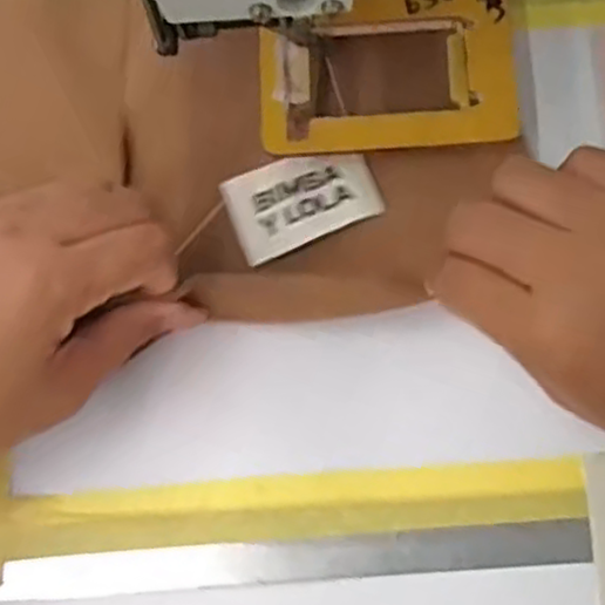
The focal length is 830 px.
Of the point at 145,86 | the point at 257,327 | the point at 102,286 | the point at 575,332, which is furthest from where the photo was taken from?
the point at 145,86

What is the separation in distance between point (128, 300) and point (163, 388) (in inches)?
1.63

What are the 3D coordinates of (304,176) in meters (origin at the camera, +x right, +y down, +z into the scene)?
(0.001, -0.053, 0.350)

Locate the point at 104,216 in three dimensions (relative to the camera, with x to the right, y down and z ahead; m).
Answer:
(-0.070, -0.031, 0.306)

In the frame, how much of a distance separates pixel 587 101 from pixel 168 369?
0.692 feet

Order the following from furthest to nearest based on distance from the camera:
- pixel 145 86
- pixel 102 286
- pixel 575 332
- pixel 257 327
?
1. pixel 145 86
2. pixel 257 327
3. pixel 102 286
4. pixel 575 332

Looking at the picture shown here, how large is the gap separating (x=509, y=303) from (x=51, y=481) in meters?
0.20

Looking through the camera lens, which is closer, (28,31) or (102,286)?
(102,286)

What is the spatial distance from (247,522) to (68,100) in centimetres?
19.5

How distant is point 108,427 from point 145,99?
0.471 ft

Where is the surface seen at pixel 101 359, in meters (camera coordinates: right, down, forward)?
(-0.073, 0.021, 0.316)

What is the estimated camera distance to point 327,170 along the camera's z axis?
0.35m

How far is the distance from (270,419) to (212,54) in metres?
0.16

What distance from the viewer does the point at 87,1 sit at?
38.7 centimetres

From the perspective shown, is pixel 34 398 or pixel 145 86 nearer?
pixel 34 398

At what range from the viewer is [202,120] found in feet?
1.22

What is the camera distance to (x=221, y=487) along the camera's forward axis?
327 mm

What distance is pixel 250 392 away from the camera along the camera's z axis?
0.33 meters

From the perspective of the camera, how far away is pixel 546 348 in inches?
9.52

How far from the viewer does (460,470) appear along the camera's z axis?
1.040ft

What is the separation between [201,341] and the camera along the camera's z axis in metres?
0.33

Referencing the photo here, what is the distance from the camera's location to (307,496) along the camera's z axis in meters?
0.33

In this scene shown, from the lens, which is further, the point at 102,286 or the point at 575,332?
the point at 102,286
